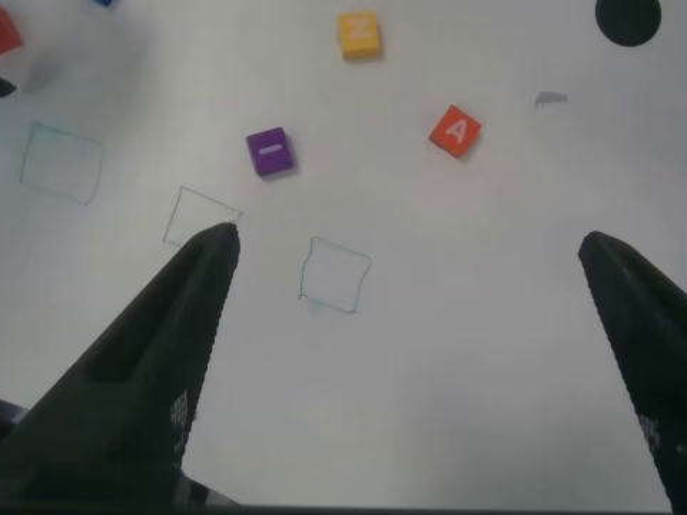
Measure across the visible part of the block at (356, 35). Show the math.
Physical size ≈ 3.0 cm
Edge pixels: (339, 37), (378, 33)
Apparent size = sqrt((378 - 339)^2 + (37 - 33)^2) = 39 px
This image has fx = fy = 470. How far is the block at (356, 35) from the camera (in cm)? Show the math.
Distance = focal length * physical size / apparent size = 470 * 3.0 / 39 = 36.2 cm
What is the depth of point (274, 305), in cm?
36.9
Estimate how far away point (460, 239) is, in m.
0.38
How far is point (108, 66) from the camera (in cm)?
36.5
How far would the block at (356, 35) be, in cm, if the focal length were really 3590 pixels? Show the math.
Distance = focal length * physical size / apparent size = 3590 * 3.0 / 39 = 276.2 cm
